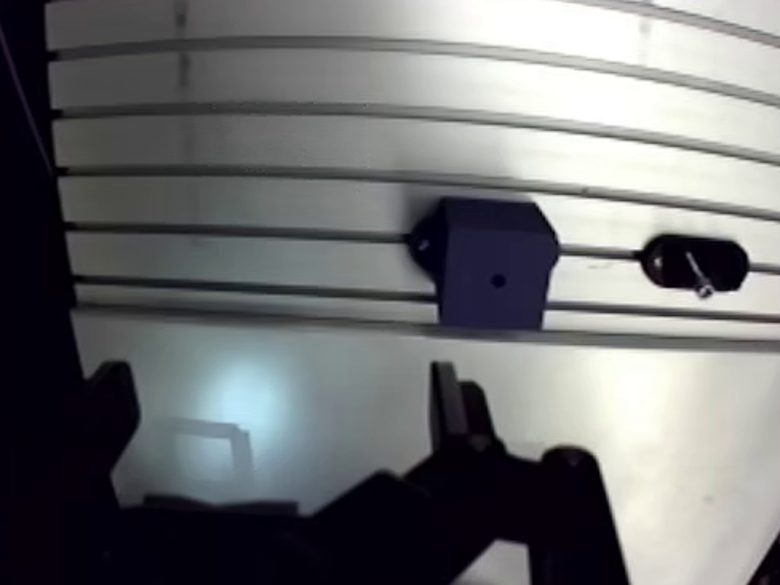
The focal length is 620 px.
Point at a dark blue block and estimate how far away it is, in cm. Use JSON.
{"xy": [481, 242], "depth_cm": 40.6}
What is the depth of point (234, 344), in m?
0.514
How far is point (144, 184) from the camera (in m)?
0.462
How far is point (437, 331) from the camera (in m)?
0.513
